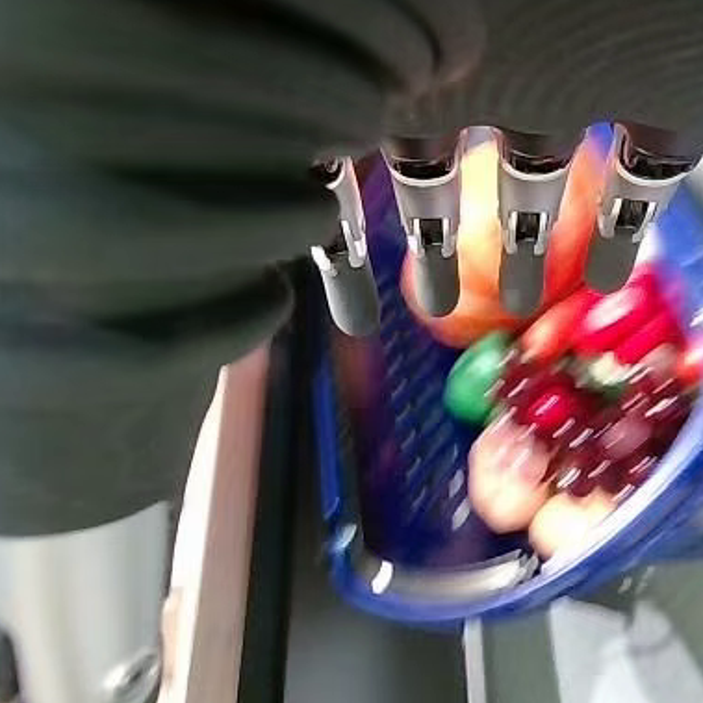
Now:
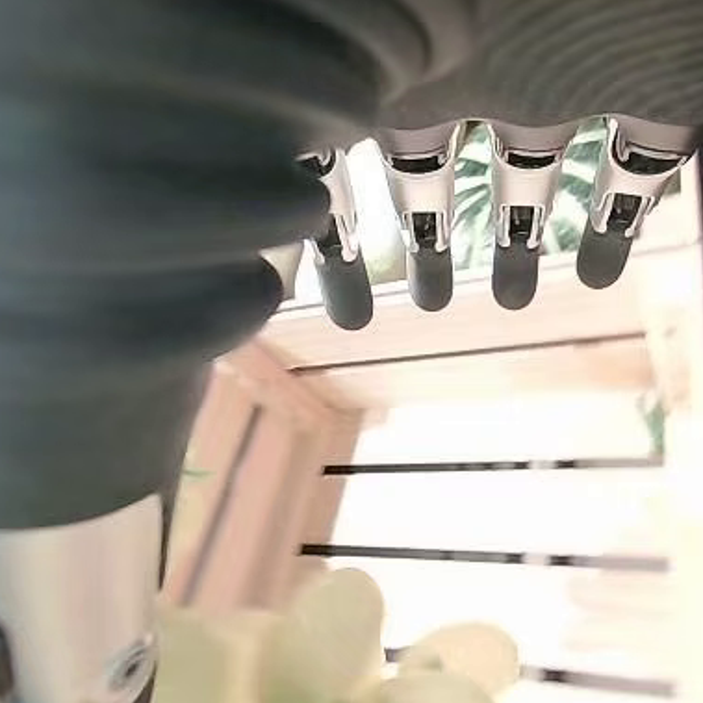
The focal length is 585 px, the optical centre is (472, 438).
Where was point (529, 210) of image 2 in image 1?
on the gripper
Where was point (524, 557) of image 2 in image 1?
hidden
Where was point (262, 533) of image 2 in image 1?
out of view
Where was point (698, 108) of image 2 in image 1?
on the gripper
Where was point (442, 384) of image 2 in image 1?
hidden
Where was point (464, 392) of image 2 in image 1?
hidden
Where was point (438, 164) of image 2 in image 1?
on the gripper
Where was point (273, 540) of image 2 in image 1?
out of view
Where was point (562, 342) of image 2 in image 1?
hidden
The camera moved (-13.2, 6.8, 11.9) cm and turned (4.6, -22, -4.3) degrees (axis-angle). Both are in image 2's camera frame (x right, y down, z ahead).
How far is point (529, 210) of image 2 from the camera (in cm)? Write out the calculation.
Same point in image 1: it moves with the camera, so can't triangulate
Estimated depth ~ 15.0 cm
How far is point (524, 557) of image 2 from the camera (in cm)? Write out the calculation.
Same point in image 1: hidden, so can't triangulate
Estimated depth ~ 41.5 cm
